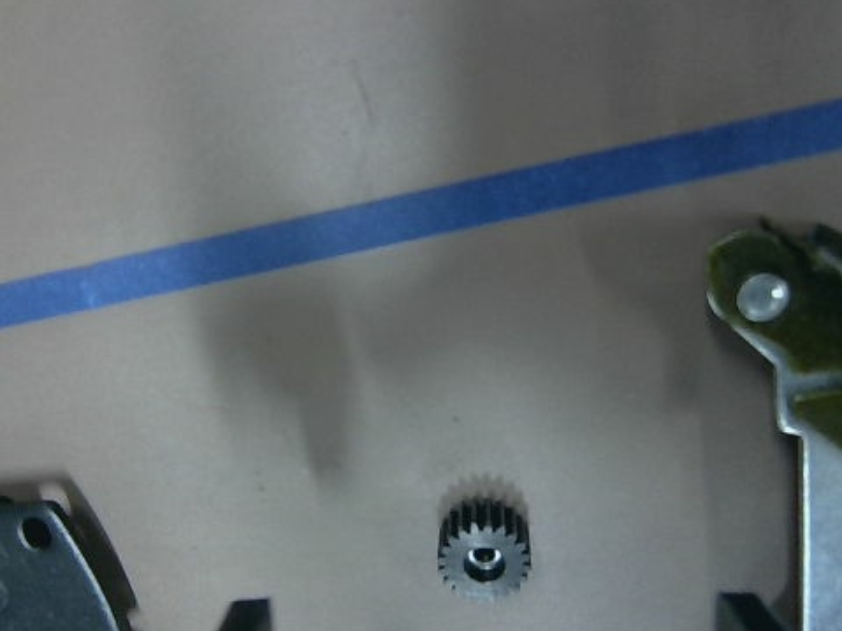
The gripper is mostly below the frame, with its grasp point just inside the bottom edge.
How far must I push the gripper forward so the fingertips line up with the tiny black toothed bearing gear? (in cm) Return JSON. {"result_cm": 2.6}
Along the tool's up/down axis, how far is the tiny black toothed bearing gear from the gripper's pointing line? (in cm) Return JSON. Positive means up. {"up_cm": 0.5}
